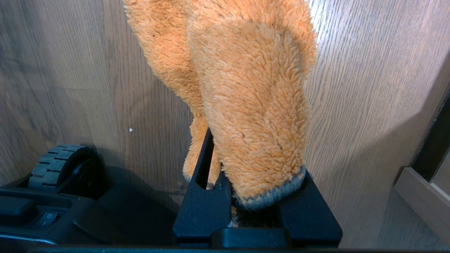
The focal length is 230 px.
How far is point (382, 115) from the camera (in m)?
0.446
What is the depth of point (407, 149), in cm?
47.6
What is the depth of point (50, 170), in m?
0.395
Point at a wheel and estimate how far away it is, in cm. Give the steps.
Location: (58, 162)
Endpoints: (47, 151), (67, 177)
Span in pixels = sqrt((67 - 47)**2 + (177 - 151)**2) = 33 px
Actual span ~ 6.2 cm
Distance = focal length * actual span / span in pixels = 230 * 6.2 / 33 = 43.2 cm
